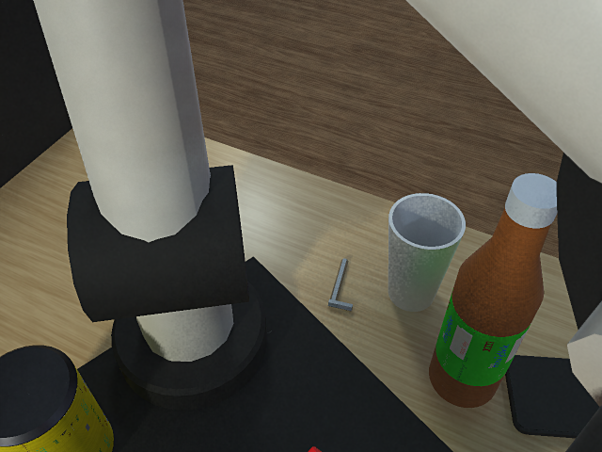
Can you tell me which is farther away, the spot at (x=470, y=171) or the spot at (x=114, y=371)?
The spot at (x=470, y=171)
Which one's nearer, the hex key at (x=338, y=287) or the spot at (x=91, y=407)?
The spot at (x=91, y=407)
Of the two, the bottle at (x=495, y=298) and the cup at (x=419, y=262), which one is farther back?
The cup
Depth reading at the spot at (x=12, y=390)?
Around 0.399 m
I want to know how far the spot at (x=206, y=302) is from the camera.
Around 0.422 m
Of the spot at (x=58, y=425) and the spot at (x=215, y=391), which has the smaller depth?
The spot at (x=58, y=425)
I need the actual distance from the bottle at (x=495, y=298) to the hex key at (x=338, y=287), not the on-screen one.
Around 0.208 m
